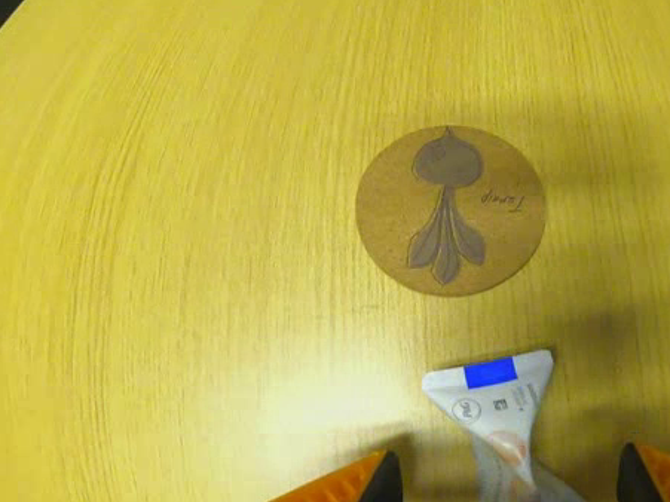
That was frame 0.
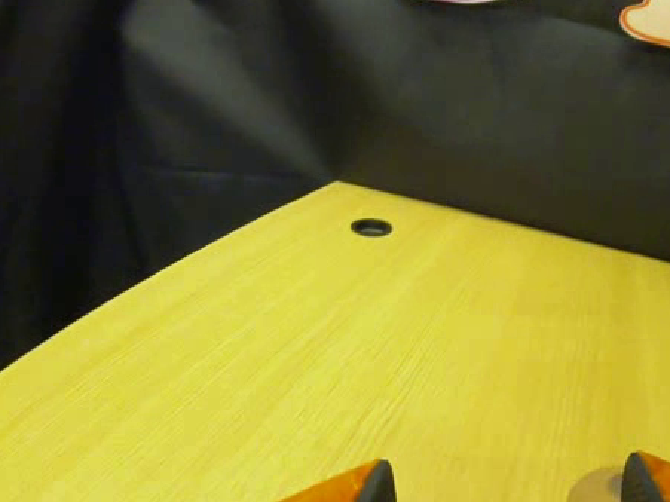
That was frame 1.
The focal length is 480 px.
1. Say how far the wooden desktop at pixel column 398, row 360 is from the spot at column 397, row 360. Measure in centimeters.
0.1 cm
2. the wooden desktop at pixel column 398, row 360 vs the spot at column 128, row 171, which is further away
the spot at column 128, row 171
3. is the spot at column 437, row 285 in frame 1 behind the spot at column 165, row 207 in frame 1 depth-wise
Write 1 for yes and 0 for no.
0
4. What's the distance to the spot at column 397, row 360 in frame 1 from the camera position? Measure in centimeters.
34.4 cm
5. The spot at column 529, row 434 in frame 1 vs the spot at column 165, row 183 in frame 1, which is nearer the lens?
the spot at column 529, row 434 in frame 1
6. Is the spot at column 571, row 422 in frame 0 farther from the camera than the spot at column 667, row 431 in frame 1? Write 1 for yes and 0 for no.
0
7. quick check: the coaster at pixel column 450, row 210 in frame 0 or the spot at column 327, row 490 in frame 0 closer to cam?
the spot at column 327, row 490 in frame 0
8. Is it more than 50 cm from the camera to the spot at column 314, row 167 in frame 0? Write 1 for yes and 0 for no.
0
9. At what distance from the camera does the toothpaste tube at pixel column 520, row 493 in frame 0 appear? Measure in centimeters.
13.9 cm
